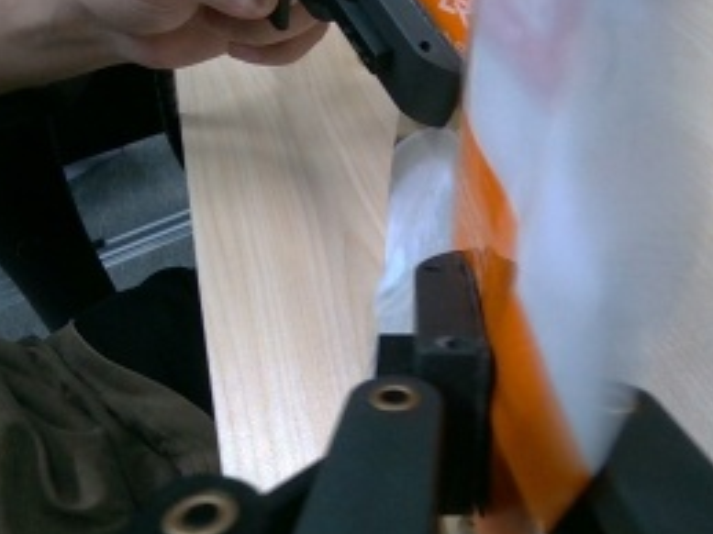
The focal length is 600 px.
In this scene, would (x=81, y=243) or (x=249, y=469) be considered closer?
(x=249, y=469)

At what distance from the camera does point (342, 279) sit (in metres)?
0.249

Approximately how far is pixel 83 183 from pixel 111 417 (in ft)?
4.505

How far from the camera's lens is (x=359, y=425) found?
2.63 inches

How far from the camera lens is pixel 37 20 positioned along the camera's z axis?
0.297m

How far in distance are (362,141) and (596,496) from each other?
0.258 meters

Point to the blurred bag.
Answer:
(568, 133)

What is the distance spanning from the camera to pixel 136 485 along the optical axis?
0.292m

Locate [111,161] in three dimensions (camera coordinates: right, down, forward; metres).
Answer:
(-0.621, -0.272, 1.579)

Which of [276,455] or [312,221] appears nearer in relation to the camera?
[276,455]

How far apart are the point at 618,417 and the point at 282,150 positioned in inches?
10.66

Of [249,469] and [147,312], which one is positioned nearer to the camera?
[249,469]

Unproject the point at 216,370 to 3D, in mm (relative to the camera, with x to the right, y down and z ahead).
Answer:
(-54, 40, 238)

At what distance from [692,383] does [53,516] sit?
0.241m

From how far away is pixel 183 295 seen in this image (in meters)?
0.379

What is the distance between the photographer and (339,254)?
0.848 ft

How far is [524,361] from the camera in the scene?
0.075m

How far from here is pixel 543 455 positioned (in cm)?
7.0
